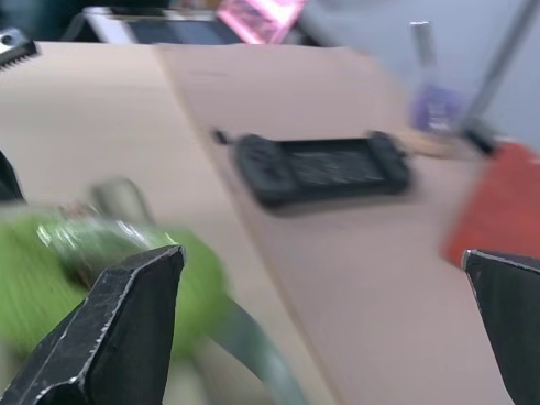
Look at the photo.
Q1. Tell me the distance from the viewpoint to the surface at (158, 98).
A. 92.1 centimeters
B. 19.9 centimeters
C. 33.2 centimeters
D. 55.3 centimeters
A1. D

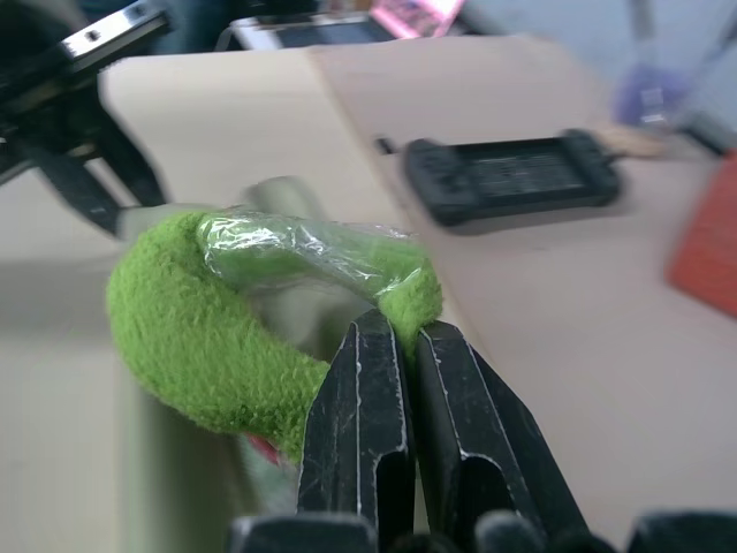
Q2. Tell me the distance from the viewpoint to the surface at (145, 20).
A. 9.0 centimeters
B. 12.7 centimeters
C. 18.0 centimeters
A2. C

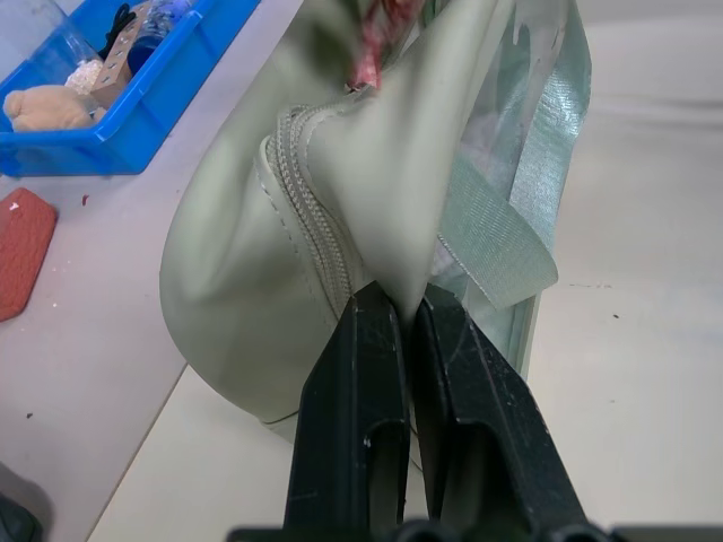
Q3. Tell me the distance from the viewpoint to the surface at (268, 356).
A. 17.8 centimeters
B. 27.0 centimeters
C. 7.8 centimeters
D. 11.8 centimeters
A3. D

